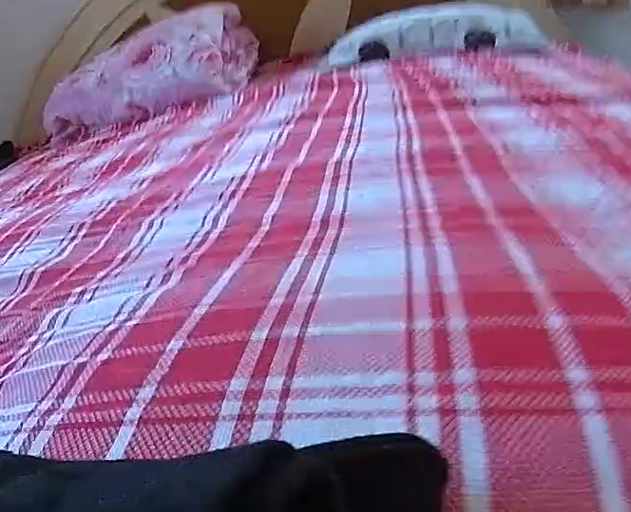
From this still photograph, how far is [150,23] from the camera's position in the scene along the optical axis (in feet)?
5.848

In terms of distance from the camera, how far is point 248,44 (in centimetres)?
159.6

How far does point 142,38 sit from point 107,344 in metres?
1.366

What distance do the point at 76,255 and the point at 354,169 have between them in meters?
0.271

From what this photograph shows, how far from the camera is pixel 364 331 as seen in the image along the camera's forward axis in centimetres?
24.5

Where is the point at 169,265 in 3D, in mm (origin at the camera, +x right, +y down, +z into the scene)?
(-102, 5, 404)

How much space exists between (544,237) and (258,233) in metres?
0.204

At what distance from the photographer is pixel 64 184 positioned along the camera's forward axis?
0.900m

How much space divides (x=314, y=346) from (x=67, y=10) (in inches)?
78.56

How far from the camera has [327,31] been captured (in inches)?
69.83

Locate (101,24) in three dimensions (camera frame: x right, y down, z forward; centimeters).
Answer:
(-67.0, -82.6, 178.9)

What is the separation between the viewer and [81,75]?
4.761 ft

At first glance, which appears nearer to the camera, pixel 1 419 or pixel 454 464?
pixel 454 464

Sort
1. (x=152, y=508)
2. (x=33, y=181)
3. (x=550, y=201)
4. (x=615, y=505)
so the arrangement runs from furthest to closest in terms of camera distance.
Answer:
(x=33, y=181) → (x=550, y=201) → (x=615, y=505) → (x=152, y=508)

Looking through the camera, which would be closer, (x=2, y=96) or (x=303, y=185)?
(x=303, y=185)

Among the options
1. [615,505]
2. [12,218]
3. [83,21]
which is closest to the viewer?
[615,505]

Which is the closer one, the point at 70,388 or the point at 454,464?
the point at 454,464

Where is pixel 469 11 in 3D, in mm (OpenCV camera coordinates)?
(414, -659, 1413)

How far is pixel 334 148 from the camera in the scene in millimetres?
657

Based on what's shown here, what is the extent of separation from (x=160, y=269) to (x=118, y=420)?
0.198 meters

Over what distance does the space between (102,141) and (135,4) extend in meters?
0.791

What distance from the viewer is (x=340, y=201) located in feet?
1.563

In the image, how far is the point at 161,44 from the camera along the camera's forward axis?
1397 mm
